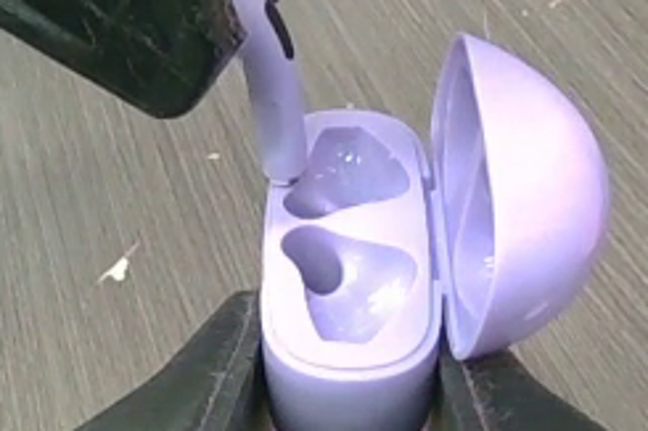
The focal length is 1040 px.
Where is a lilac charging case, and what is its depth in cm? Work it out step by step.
Position in the image: (398, 249)
Edges: (265, 363), (565, 99)
Apparent size = √((565 - 265)² + (363 - 99)²) = 400 px
Physical size ≈ 4.4 cm
Distance from the camera = focal length · physical size / apparent size = 1040 · 4.4 / 400 = 11.4 cm
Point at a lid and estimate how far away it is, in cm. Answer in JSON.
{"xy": [522, 170], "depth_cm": 11.0}
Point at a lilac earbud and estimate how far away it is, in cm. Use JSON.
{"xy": [268, 51], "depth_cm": 12.0}
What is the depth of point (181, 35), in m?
0.106
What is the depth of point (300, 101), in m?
0.127
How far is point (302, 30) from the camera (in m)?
0.512
